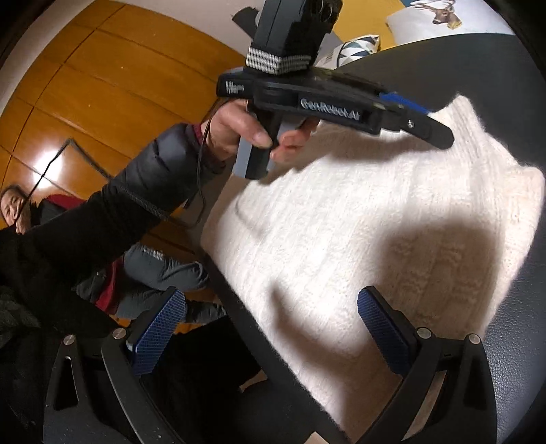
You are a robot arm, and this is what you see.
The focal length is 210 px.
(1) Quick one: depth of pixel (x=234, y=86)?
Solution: 5.1 inches.
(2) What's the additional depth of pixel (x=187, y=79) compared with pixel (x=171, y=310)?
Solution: 41.1 inches.
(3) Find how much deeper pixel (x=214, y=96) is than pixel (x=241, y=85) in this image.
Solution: 45.3 inches.
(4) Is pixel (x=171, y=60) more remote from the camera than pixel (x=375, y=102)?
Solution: Yes.
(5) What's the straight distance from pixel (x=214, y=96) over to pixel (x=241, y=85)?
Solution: 58.3 inches.
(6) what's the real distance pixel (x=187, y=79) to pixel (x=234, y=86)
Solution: 59.0 inches.
